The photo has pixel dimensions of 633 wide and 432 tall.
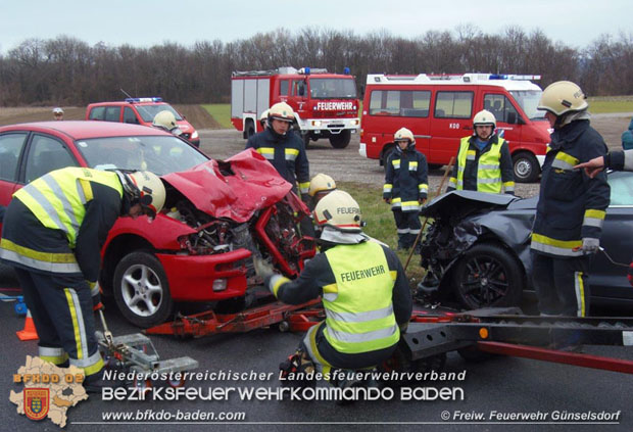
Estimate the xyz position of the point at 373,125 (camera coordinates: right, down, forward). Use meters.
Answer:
(1.56, -2.49, 17.80)

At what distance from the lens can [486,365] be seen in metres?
4.98

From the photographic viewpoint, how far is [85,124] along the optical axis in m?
6.81

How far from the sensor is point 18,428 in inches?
157

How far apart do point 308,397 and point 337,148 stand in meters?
22.0

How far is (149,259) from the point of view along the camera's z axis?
5.43 metres

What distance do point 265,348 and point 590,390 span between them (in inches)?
97.0

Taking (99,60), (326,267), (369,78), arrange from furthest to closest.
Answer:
(99,60)
(369,78)
(326,267)

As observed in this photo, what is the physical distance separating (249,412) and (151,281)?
180 centimetres

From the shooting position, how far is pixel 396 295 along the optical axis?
416 centimetres

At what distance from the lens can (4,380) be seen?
4660 mm

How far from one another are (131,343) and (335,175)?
13.1 meters

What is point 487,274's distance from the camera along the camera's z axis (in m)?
6.00

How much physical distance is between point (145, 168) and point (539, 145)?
11.0m

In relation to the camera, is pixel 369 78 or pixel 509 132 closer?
pixel 509 132

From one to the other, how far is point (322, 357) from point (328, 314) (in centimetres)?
28

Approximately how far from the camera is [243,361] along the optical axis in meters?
5.07

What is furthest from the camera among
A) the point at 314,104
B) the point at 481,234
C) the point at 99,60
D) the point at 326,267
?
the point at 99,60

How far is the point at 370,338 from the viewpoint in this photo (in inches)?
153

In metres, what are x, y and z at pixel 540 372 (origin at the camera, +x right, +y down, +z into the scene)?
(1.67, 1.16, 4.84)

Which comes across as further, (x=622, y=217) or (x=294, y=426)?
(x=622, y=217)

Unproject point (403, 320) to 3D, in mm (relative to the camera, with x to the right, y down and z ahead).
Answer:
(578, 689, 4293)

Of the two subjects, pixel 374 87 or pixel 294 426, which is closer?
pixel 294 426
